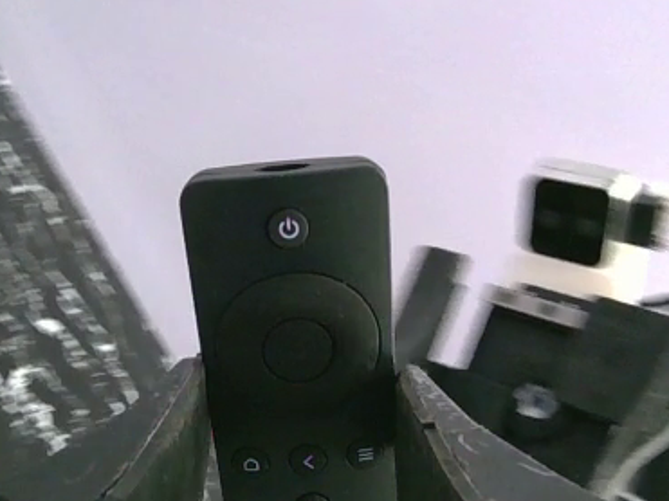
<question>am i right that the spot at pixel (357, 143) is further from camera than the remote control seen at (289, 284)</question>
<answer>Yes.</answer>
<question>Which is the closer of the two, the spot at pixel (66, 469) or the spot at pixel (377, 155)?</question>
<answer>Going with the spot at pixel (66, 469).</answer>
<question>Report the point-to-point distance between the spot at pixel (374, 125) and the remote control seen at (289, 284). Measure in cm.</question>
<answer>It comes to 67.5 cm.</answer>
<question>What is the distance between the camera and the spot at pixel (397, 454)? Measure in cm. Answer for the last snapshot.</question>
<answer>13.9 cm.</answer>
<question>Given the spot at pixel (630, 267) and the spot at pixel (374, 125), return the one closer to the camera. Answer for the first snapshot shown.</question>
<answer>The spot at pixel (630, 267) is closer.</answer>
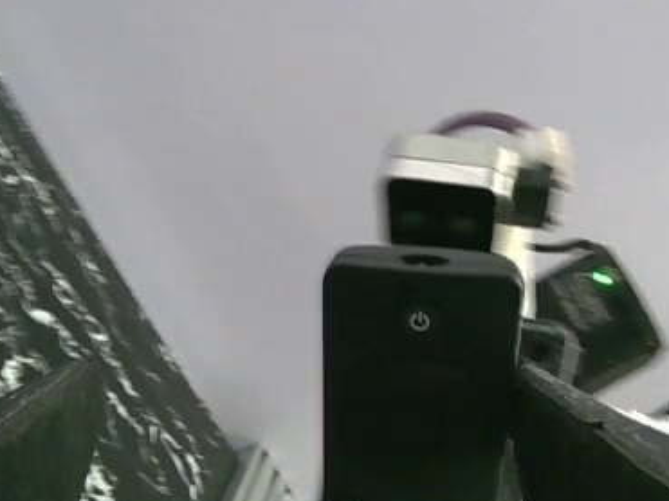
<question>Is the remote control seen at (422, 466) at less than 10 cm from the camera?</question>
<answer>No.</answer>
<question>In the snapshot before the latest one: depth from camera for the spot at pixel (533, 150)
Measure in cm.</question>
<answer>It's about 78.5 cm away.</answer>
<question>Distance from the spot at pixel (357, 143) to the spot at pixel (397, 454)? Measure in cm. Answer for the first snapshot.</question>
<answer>Just about 68.0 cm.</answer>
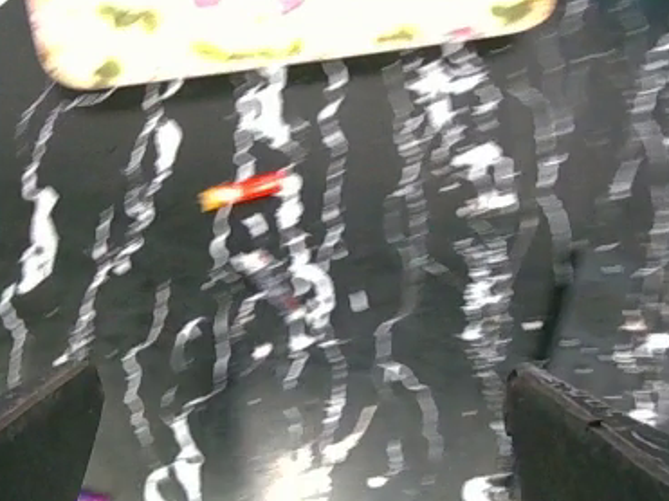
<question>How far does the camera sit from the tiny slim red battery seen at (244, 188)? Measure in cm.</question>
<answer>37.7 cm, roughly.</answer>
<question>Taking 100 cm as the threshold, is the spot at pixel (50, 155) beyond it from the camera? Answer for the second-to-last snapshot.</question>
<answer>No.</answer>
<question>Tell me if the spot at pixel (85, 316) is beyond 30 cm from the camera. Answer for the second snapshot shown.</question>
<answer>Yes.</answer>
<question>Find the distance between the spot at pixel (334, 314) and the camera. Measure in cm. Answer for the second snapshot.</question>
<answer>That's 13.9 cm.</answer>
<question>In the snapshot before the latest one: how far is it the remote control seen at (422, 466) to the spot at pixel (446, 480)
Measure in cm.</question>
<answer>They're about 0.6 cm apart.</answer>
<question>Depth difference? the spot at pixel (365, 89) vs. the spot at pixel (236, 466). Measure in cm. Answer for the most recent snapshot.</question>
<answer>About 6.8 cm further away.</answer>
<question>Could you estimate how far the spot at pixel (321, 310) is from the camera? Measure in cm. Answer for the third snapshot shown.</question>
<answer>Roughly 37.8 cm from the viewpoint.</answer>
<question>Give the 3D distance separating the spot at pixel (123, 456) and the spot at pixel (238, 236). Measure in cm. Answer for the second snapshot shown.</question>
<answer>Just about 30.6 cm.</answer>
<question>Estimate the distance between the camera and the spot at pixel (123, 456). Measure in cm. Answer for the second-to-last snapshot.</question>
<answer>The camera is 60.8 cm from the spot at pixel (123, 456).</answer>
